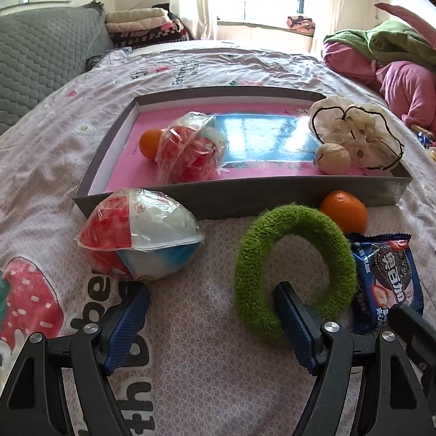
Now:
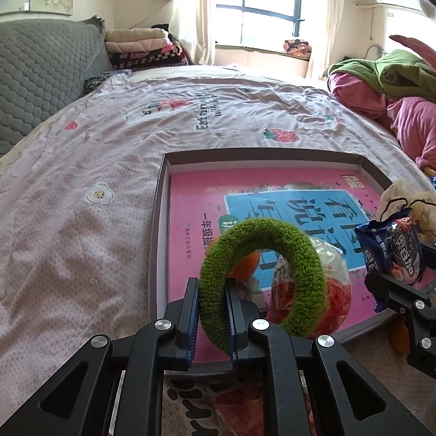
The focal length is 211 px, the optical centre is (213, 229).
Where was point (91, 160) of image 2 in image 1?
[82, 112]
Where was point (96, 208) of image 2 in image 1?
[79, 136]
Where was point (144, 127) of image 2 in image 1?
[129, 87]
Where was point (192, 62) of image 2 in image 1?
[194, 38]
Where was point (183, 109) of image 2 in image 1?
[164, 72]
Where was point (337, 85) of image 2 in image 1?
[327, 52]
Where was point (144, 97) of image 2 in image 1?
[135, 67]
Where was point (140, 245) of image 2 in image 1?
hidden
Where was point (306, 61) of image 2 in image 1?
[310, 37]
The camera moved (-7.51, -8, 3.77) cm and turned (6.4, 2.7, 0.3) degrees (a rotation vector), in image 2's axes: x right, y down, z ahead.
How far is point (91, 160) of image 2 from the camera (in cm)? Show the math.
Same point in image 1: (82, 112)
Lens distortion: too large to triangulate
Depth by eye ≈ 25.8 cm
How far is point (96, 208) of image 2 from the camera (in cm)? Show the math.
Same point in image 1: (79, 136)
Lens distortion: too large to triangulate
Depth by eye ≈ 19.3 cm
